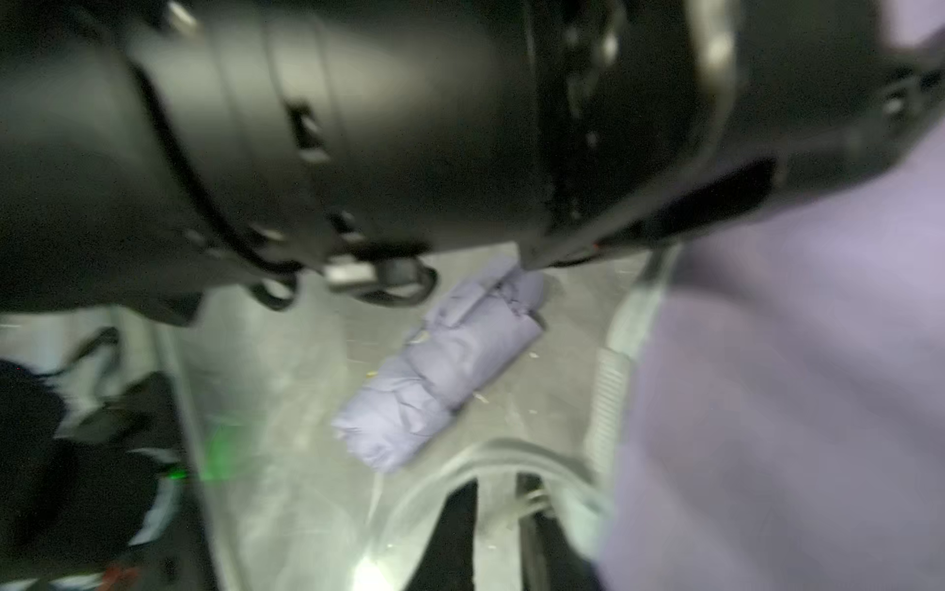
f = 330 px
The gap from the gripper tips to the lavender umbrella is around 12.3 centimetres.
